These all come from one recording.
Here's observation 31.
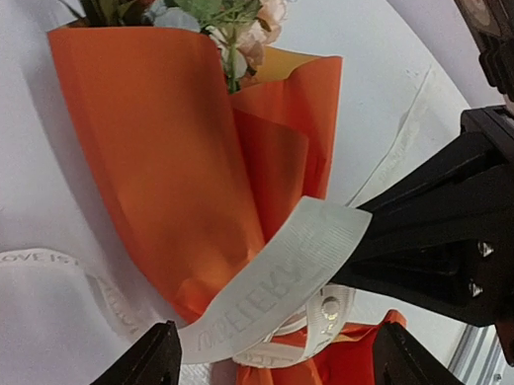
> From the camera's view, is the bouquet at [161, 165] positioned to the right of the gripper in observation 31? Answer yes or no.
no
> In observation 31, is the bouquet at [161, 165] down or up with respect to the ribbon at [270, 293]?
up
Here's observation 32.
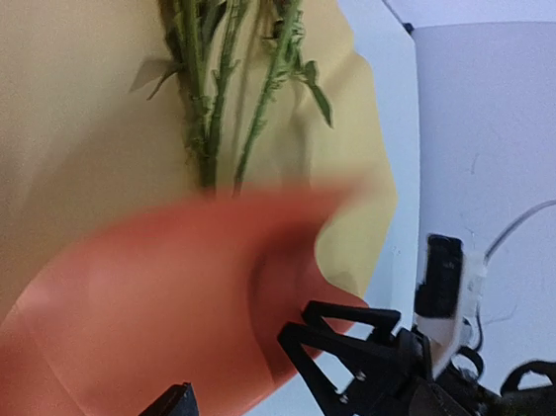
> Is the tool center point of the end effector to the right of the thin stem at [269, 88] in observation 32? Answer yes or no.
yes
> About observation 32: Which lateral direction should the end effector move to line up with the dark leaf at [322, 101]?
right
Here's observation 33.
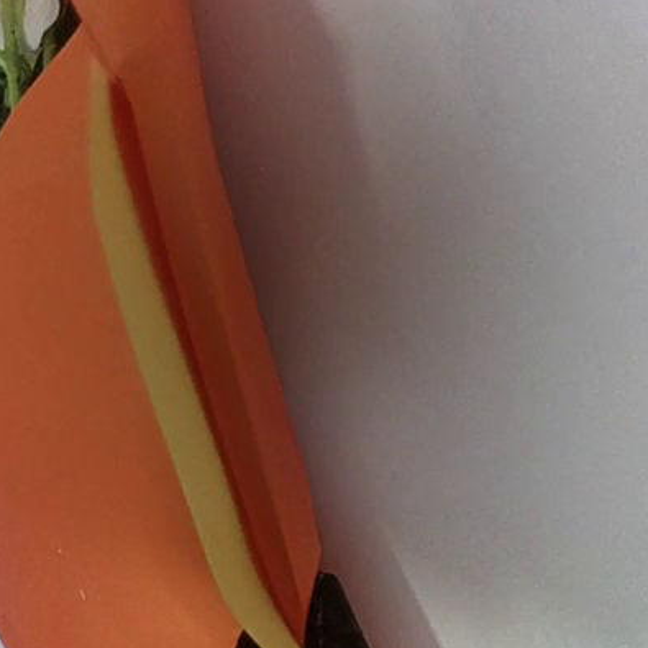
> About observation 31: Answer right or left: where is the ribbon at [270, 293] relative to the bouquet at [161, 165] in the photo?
right
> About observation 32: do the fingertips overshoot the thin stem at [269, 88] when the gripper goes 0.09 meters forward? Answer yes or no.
no
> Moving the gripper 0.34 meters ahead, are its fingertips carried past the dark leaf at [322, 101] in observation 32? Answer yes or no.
yes
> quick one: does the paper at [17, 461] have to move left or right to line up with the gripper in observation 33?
right
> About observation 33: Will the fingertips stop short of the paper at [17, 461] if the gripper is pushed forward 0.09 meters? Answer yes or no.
no
